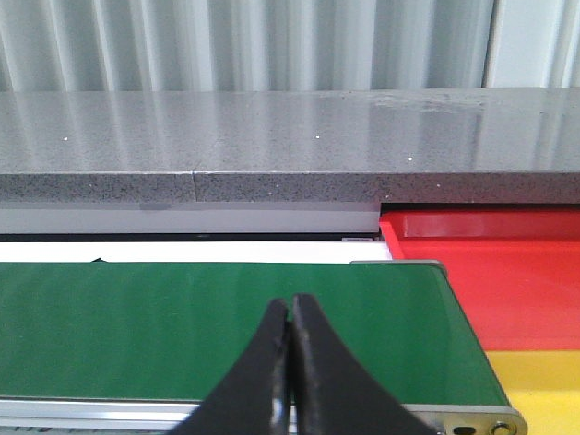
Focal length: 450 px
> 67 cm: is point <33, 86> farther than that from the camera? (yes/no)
Yes.
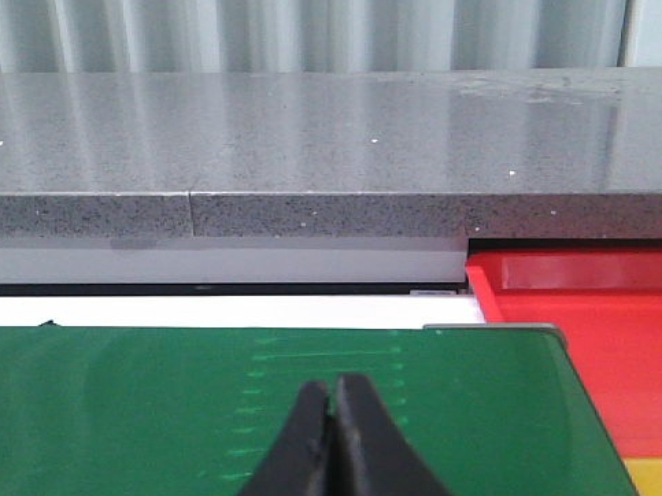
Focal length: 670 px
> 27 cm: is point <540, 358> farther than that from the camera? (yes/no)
Yes.
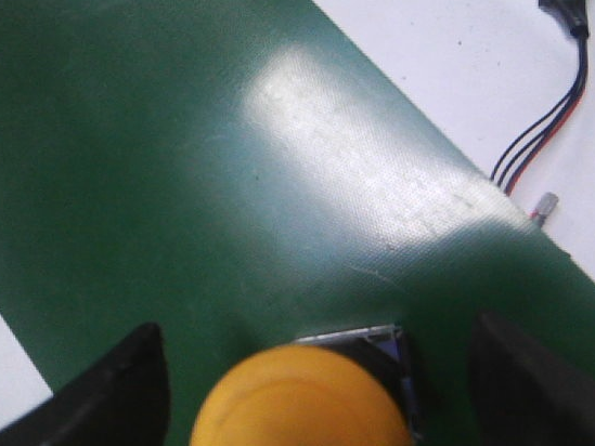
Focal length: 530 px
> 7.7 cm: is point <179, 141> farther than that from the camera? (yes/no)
Yes.
